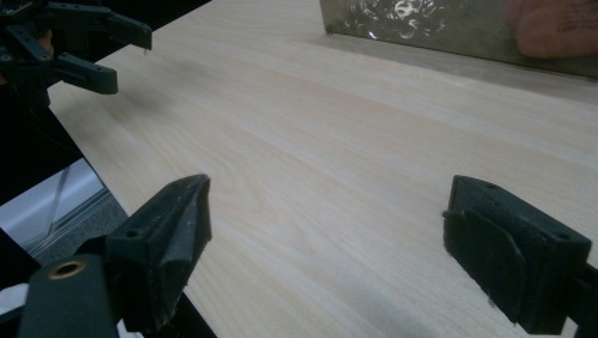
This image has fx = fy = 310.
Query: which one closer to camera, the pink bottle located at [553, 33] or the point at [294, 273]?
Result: point at [294, 273]
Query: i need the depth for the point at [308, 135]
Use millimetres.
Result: 235
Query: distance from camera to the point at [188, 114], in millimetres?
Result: 300
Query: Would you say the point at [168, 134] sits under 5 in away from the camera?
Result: No.
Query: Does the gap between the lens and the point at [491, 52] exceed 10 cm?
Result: Yes.
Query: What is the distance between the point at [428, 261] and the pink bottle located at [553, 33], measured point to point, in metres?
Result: 0.178
